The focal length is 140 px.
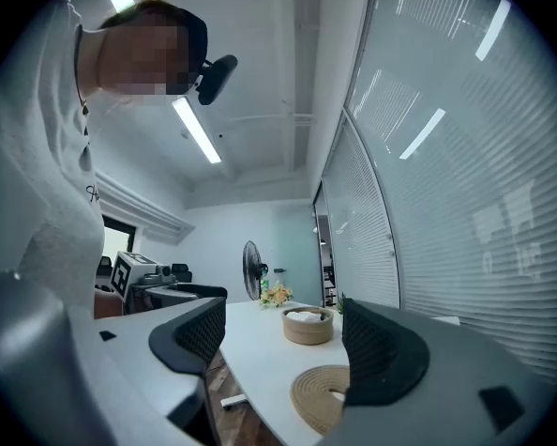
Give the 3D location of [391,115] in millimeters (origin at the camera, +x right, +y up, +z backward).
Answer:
(613, 595, -548)

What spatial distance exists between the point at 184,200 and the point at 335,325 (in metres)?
3.92

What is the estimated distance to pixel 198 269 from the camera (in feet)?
8.85

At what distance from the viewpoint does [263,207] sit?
3.04 m

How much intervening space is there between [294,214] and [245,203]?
44.64 inches

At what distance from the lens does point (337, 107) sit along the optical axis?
117.2 cm

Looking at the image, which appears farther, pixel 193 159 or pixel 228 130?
pixel 193 159

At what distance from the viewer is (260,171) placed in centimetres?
341.4

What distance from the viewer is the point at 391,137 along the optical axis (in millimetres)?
598

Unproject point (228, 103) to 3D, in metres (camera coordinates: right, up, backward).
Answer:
(-0.803, 1.916, -1.842)

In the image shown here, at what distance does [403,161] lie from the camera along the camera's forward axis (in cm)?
54.6

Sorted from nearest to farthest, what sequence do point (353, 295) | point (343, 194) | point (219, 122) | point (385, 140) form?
point (385, 140) → point (353, 295) → point (343, 194) → point (219, 122)

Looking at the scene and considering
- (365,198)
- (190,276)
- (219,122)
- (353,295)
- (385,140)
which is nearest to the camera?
(385,140)

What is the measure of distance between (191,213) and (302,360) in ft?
12.00

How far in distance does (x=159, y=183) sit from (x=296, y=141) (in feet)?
9.85

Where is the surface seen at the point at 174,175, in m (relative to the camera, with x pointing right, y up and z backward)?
(-2.454, 1.155, -2.869)

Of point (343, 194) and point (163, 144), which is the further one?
point (163, 144)

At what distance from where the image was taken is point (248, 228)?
290.8 cm

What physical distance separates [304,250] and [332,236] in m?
0.98

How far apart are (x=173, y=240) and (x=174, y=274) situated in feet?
3.35

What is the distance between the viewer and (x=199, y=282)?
2.61 m

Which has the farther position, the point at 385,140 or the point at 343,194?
the point at 343,194

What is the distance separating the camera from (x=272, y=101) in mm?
1917
